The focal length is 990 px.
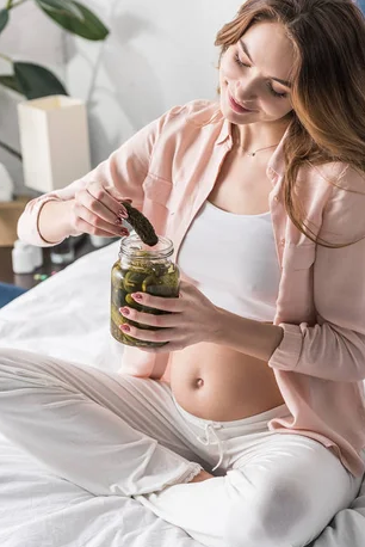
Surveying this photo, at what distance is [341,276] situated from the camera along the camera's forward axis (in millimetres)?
1505

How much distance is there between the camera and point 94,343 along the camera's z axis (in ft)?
6.93

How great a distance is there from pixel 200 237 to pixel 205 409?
284 millimetres

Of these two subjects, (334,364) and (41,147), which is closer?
(334,364)

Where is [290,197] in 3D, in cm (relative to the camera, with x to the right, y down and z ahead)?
(17, -12, 153)

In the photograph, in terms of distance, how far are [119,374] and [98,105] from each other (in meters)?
1.62

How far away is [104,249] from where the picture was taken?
8.54 ft

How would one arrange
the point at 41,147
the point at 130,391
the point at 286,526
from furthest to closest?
the point at 41,147 → the point at 130,391 → the point at 286,526

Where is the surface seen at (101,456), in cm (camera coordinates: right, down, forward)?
(-13, 29, 158)

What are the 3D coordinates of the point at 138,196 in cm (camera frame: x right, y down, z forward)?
(-8, -14, 179)

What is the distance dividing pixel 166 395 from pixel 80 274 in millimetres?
786

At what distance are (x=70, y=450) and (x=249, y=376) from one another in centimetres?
31

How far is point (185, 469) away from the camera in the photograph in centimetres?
158

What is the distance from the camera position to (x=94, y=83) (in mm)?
3194

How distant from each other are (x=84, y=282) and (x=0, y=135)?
3.44 ft

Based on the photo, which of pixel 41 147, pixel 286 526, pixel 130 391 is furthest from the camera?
pixel 41 147

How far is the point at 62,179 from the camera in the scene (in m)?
2.85

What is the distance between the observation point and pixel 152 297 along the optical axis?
4.52ft

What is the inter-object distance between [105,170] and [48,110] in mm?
1054

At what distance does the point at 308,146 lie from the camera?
1.55 meters

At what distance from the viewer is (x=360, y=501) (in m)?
1.59

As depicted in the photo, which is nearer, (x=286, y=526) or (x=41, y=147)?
(x=286, y=526)
